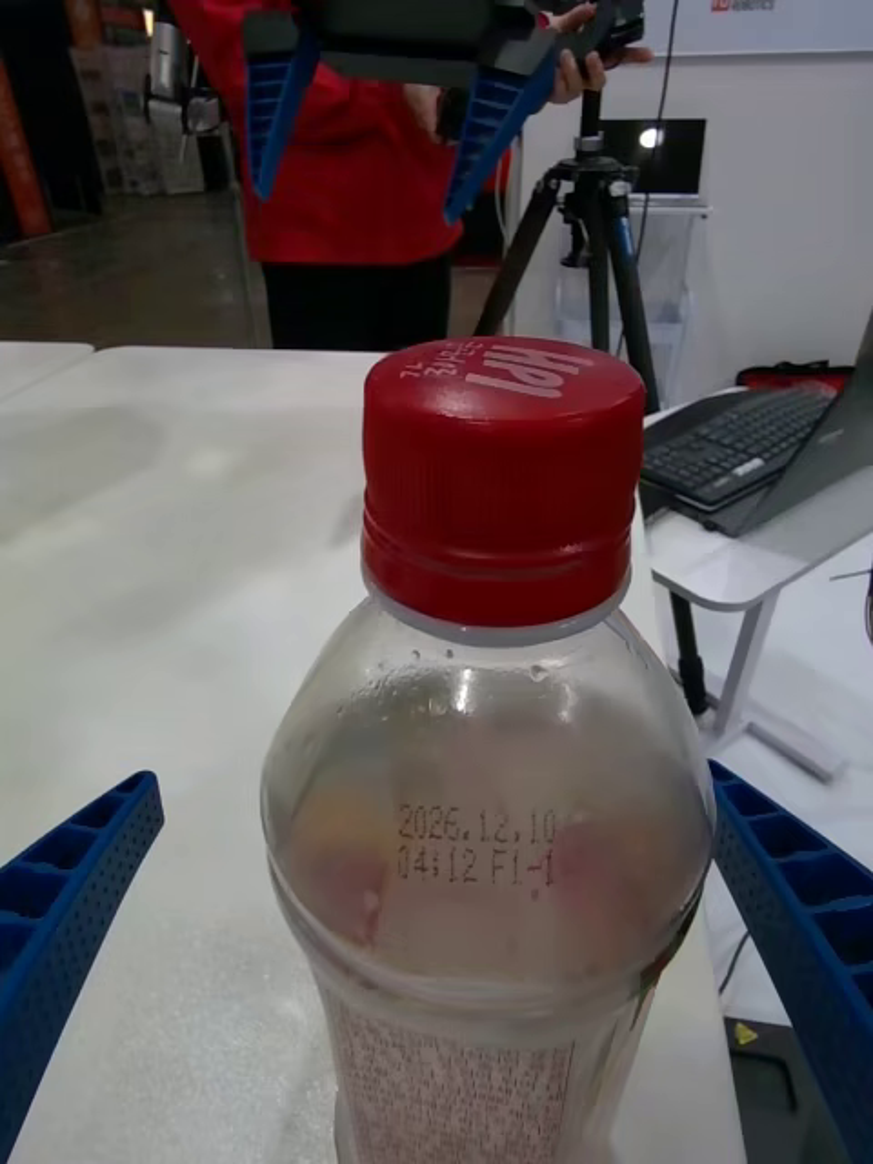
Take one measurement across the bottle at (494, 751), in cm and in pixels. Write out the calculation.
True size: about 6.1 cm
Opposite edges: (270, 751), (699, 751)
Apparent size = 699 - 270 = 429 px
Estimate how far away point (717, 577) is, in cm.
73.6
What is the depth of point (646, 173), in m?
2.138
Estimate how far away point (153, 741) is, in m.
0.319
